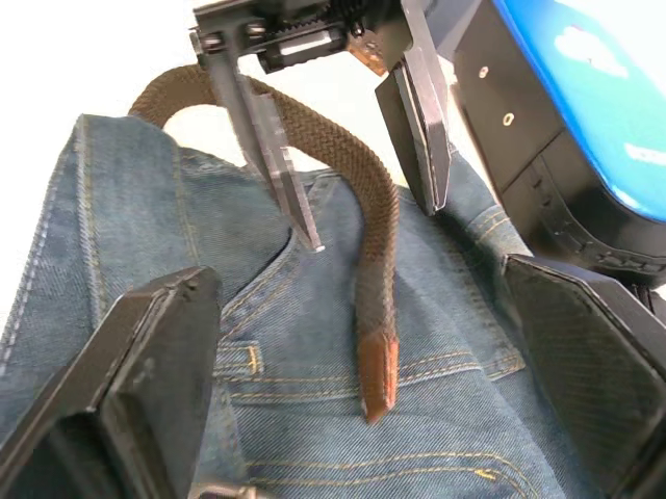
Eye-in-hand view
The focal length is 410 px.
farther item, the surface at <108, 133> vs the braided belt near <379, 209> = The braided belt near <379, 209>
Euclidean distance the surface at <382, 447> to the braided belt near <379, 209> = 12.7 centimeters
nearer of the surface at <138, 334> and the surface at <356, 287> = The surface at <138, 334>
